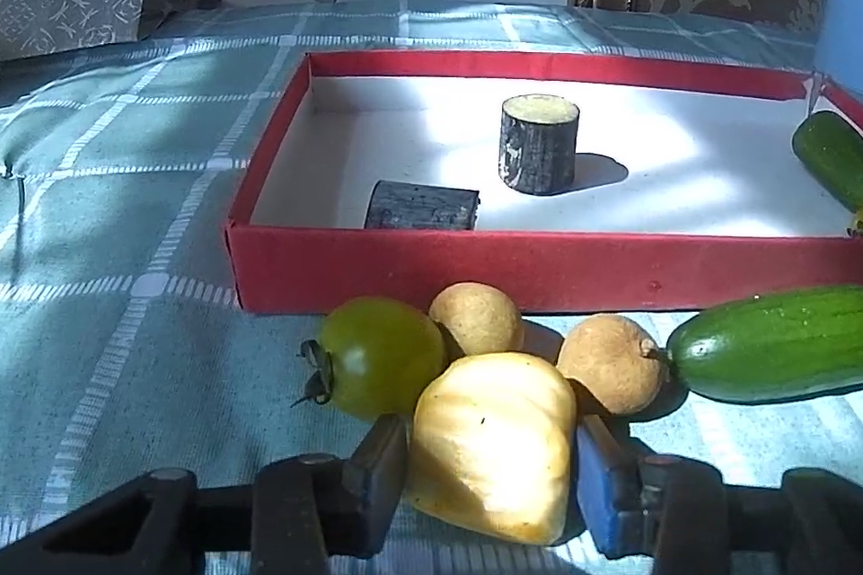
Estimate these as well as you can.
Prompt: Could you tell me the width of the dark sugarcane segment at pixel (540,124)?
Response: 31 millimeters

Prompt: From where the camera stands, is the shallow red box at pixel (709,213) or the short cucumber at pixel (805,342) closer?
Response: the short cucumber

